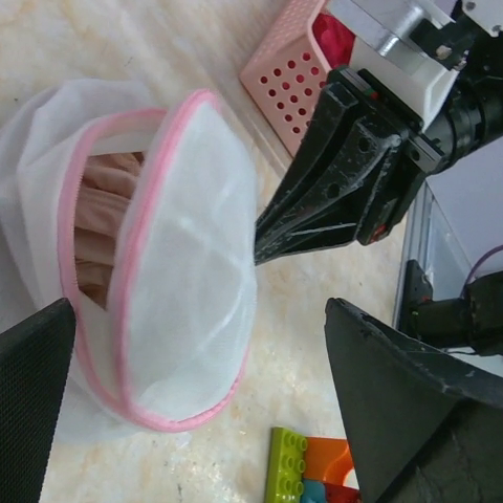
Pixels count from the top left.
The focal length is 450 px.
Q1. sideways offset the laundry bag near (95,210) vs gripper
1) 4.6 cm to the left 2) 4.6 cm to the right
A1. 1) 4.6 cm to the left

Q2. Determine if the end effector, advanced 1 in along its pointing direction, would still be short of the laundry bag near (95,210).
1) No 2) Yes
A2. 2) Yes

